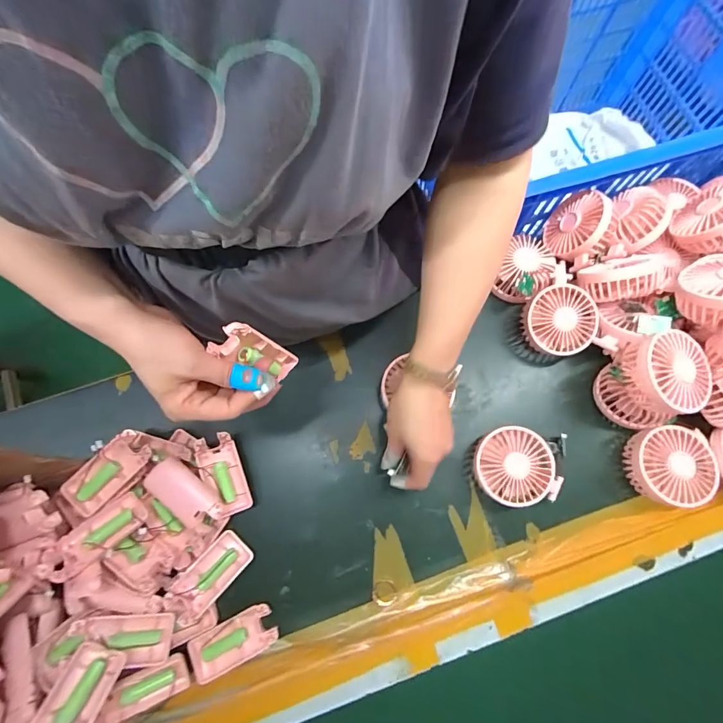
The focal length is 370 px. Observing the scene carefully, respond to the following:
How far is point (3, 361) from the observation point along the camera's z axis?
4.045 ft

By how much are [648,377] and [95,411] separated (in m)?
0.752

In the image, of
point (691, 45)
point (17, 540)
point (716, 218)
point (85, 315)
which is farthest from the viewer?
point (691, 45)

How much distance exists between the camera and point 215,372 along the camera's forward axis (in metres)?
0.288

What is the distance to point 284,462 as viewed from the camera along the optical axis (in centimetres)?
47.7

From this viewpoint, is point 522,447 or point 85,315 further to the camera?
point 522,447

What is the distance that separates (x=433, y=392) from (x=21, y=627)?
0.462 metres

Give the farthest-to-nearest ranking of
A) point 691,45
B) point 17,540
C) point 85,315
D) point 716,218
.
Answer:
point 691,45, point 716,218, point 17,540, point 85,315

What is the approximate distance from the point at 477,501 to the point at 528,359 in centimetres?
19.9

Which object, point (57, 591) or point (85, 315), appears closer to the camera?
point (85, 315)

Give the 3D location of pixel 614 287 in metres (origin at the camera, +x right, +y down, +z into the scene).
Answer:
(0.300, -0.088, 0.438)

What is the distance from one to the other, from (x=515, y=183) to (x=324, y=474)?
0.375 m

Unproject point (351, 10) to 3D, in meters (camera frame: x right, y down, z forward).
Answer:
(-0.004, -0.133, 0.140)

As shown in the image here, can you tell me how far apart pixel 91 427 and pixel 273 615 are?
1.329ft

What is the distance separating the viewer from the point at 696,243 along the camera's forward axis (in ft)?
1.471

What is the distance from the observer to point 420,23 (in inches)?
6.59

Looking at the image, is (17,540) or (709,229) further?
(709,229)

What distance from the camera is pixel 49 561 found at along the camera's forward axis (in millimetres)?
373

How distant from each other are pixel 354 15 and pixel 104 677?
53.2 centimetres

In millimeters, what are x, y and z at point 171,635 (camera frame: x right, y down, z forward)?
(-205, 295, 397)

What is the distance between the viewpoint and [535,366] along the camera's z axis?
500 mm

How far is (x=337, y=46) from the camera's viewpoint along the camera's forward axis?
0.483ft

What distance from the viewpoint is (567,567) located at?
419 mm
